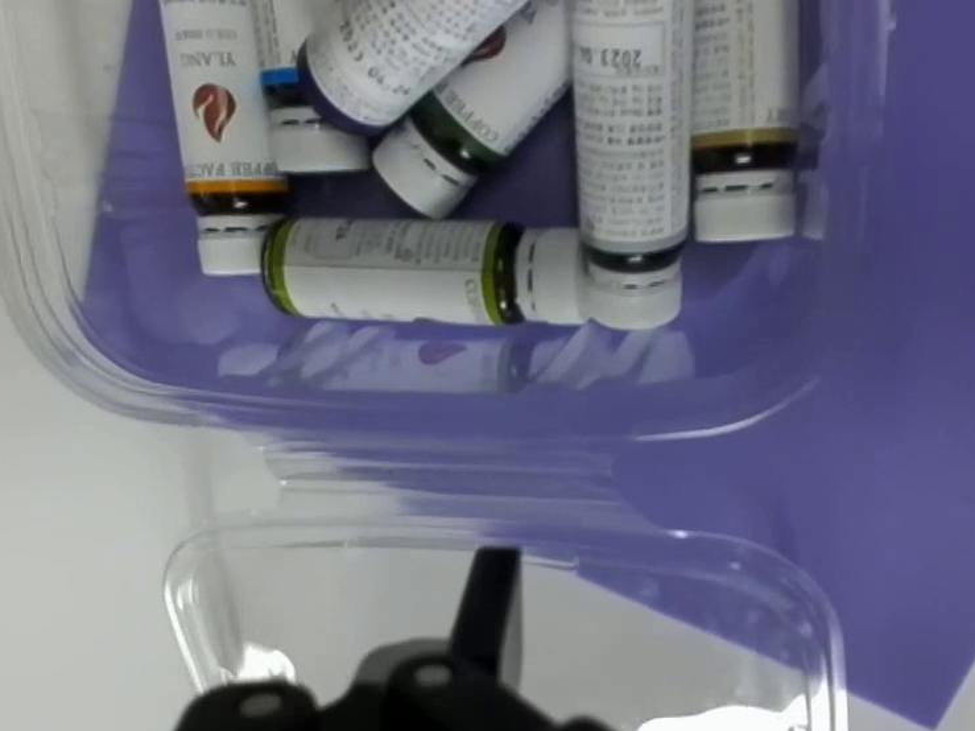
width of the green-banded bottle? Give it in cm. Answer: About 2.3 cm.
